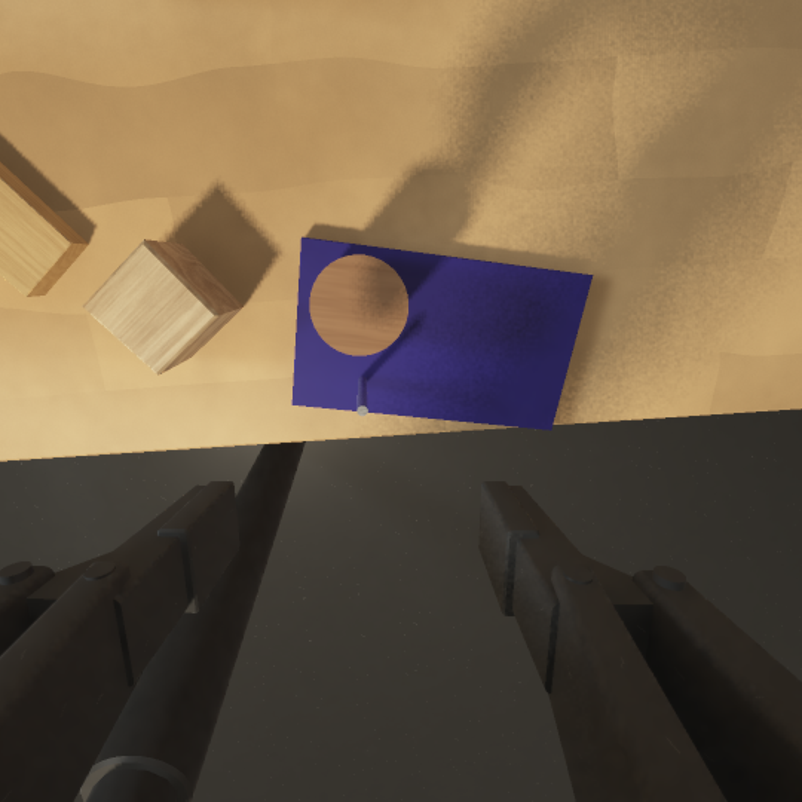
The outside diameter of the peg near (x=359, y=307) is 4.2 cm.
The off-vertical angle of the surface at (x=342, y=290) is 90 deg.
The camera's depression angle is 71 deg.
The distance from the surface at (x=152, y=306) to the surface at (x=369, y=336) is 10.4 cm.
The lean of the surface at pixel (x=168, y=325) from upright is 90 deg.
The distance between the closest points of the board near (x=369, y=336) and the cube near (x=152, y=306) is 3.2 cm.
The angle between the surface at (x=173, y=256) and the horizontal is 90 deg.
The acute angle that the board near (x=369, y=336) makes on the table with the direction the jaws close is 8 deg.
